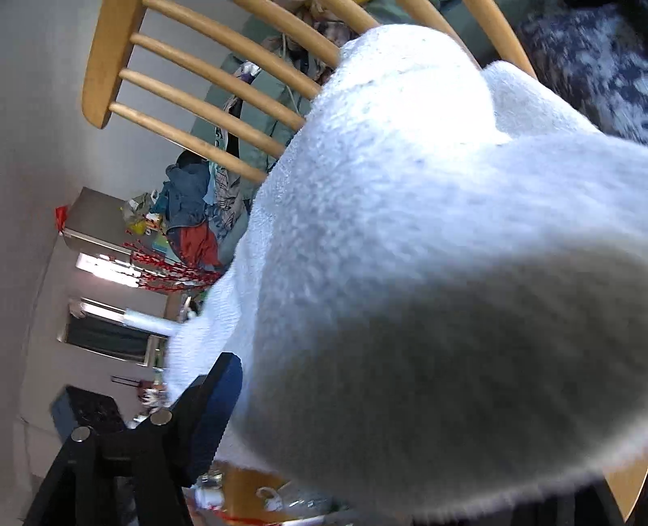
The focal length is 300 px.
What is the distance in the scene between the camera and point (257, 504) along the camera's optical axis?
522 mm

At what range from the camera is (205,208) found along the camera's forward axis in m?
1.573

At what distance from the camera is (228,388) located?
79 mm

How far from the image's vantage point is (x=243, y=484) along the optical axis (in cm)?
54.2

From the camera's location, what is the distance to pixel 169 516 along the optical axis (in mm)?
34

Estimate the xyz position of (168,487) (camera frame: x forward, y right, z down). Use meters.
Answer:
(0.041, -0.029, 0.039)

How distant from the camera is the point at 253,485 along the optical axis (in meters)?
0.540

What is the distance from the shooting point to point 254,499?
52.7cm

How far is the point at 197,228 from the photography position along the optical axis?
5.172 ft

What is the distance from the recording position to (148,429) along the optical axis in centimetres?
5.6
